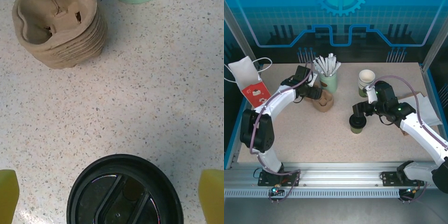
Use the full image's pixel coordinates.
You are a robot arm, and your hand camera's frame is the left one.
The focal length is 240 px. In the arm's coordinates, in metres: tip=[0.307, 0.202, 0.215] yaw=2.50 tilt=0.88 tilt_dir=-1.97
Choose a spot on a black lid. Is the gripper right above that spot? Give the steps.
Black lid: pixel (123, 196)
Where the gripper would land: (138, 184)
Error right in the image ≈ -0.012 m
Error up in the image ≈ -0.007 m
Image right, in the arm's axes = (cos(yaw), sin(yaw)) = (cos(2.50), sin(2.50)) = (-0.801, 0.598)
Image up, in the arm's axes = (-sin(yaw), cos(yaw)) = (-0.598, -0.801)
Move = error right × image right + error up × image up = -0.012 × (-0.801, 0.598) + (-0.007) × (-0.598, -0.801) = (0.014, -0.002) m
Target = tip + move = (0.307, 0.202) + (0.014, -0.002) = (0.321, 0.200) m
Distance to move = √(0.014² + (-0.002)²) = 0.014 m
Lined up (within 0.02 m)? 0.014 < 0.02, so yes
